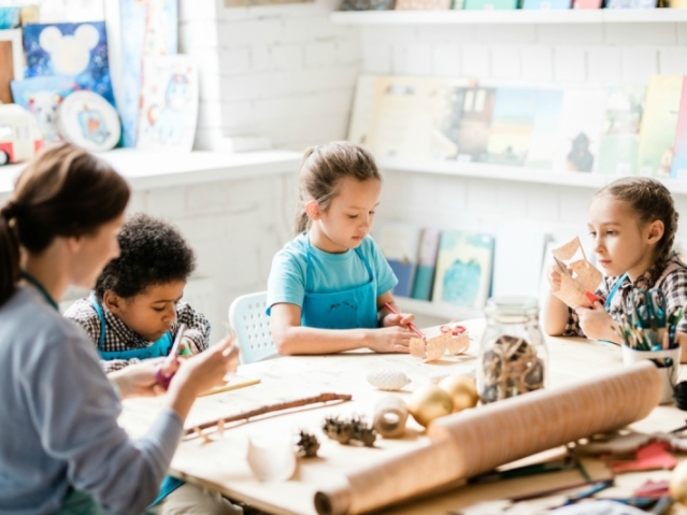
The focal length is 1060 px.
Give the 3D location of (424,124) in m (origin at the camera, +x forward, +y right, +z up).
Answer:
(4.20, 0.32, 0.53)

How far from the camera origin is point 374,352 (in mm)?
2414

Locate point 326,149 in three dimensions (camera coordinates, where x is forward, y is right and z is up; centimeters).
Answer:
(270, -4, 27)

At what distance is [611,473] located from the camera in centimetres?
164

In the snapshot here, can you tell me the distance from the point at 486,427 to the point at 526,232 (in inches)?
97.7

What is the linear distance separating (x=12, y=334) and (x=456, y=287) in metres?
2.82

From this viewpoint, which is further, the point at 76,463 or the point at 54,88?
the point at 54,88

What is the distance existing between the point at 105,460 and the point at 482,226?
2835 mm

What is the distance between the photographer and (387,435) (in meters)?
1.81

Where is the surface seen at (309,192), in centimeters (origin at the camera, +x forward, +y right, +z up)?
(270, -9, 16)

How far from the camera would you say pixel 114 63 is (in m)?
4.28

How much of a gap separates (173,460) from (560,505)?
64 cm

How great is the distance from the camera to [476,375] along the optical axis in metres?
1.94

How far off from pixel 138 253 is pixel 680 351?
44.5 inches

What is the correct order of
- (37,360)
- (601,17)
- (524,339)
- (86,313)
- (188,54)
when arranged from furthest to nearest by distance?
(188,54) > (601,17) > (86,313) > (524,339) > (37,360)

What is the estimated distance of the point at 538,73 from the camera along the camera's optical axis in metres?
3.92

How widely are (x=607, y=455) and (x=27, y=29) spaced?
3.07m

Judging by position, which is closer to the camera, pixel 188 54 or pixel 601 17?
pixel 601 17

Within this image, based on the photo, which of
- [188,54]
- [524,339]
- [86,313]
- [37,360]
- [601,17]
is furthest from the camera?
[188,54]

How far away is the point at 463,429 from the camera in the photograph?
5.14ft

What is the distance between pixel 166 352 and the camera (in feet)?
7.79

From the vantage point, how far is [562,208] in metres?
3.92

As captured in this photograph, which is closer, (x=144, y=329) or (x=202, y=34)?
(x=144, y=329)
